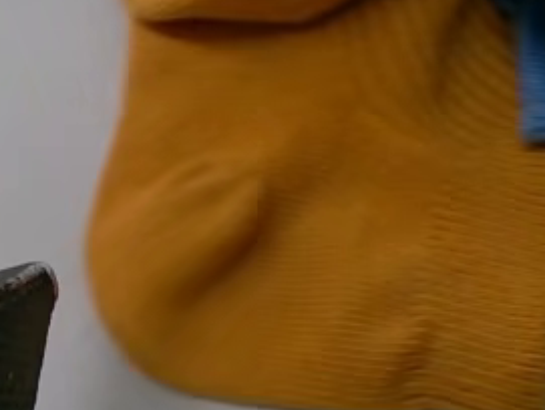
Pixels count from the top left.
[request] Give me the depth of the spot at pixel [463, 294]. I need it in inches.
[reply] 4.7 in
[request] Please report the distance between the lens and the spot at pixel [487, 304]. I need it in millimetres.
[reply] 117 mm
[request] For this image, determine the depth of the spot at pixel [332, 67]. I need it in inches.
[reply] 5.7 in
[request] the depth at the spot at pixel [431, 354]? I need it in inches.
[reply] 4.6 in
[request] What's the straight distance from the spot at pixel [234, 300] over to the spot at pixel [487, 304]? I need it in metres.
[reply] 0.038 m
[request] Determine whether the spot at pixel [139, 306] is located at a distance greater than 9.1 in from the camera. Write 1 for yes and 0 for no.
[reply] 0
